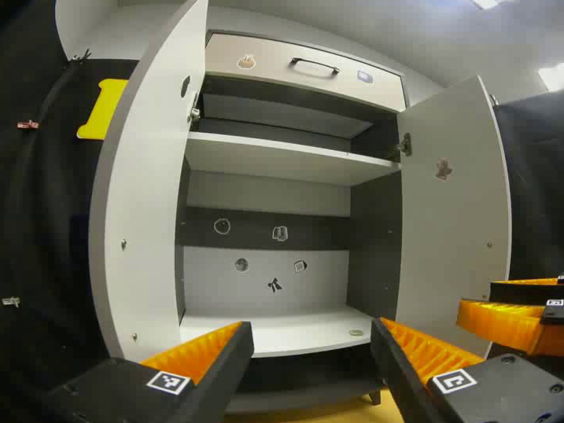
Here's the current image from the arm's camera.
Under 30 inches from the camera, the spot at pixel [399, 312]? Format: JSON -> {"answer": true}
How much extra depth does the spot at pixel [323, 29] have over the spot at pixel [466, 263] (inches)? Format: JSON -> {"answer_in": 61.4}
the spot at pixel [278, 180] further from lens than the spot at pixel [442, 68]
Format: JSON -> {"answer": false}
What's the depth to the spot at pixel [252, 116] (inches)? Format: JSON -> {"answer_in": 26.5}
